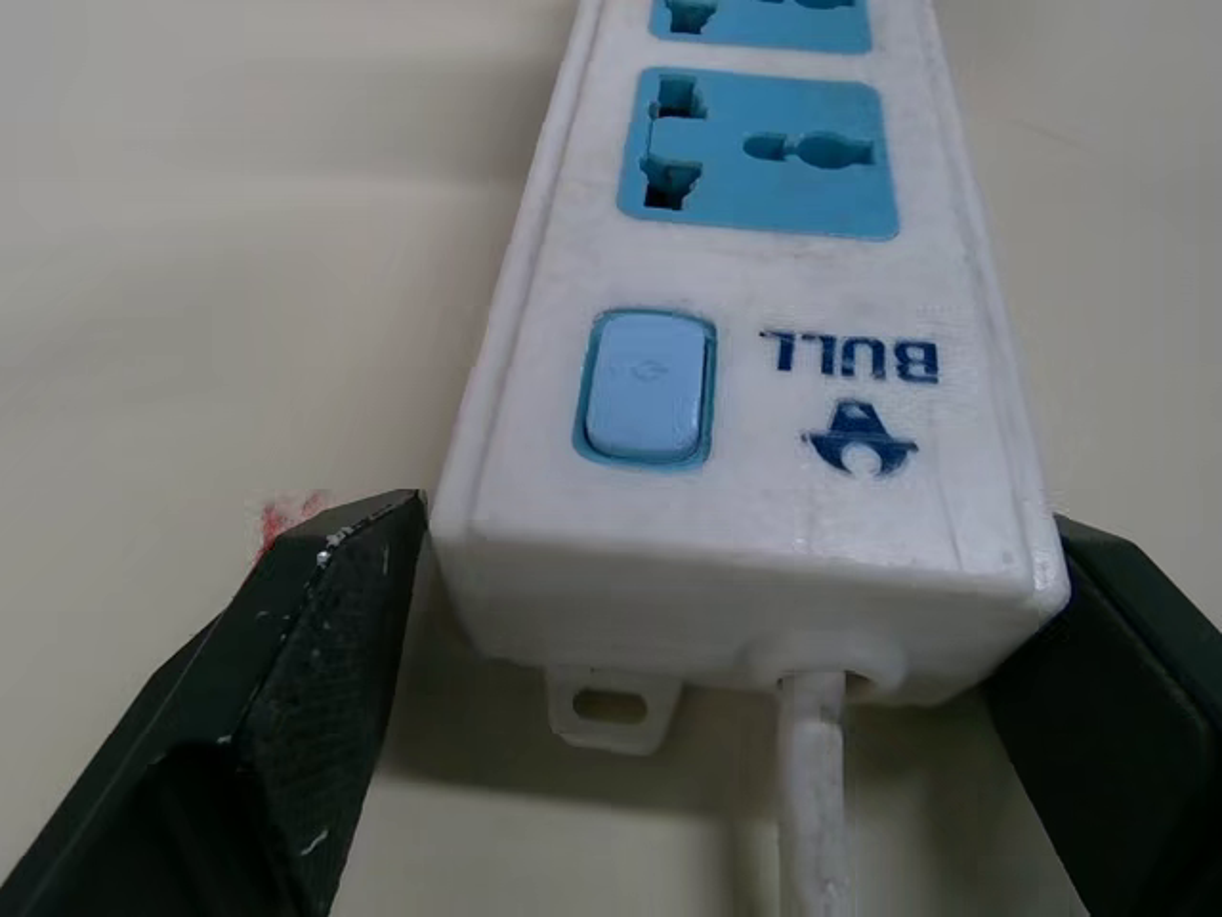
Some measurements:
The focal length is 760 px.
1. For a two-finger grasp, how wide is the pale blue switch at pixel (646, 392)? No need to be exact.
12 millimetres
